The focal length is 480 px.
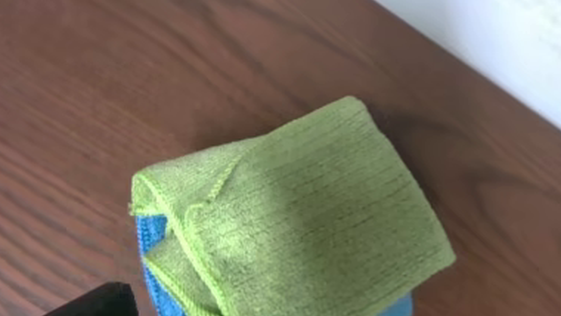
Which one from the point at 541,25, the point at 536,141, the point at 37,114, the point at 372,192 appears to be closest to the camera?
the point at 372,192

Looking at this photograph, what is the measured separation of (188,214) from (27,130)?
16.2cm

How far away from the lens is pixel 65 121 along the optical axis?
1.142 ft

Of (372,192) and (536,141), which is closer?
(372,192)

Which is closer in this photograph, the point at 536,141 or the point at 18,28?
the point at 18,28

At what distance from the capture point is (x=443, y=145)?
15.79 inches

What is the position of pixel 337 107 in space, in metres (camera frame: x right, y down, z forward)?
(0.035, -0.031, 0.286)

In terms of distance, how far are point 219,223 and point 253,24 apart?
0.21m

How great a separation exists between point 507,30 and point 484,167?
12.6cm

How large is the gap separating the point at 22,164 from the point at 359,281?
0.23 meters

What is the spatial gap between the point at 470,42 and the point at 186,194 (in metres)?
0.32

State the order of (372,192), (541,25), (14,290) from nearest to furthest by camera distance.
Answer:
(372,192) → (14,290) → (541,25)

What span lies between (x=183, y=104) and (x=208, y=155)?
0.12 meters

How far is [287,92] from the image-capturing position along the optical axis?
1.265 feet

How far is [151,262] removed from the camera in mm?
258

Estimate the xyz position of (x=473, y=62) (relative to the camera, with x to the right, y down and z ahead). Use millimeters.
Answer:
(188, -93, 444)

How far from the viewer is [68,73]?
35.8 cm

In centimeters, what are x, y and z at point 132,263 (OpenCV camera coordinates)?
(-9.4, 6.8, 33.0)

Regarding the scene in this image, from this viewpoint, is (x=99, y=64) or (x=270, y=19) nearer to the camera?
(x=99, y=64)

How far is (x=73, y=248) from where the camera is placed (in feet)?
1.07

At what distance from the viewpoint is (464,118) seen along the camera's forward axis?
0.41 metres

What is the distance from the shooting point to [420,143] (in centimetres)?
39.7

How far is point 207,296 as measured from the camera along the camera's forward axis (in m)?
0.25
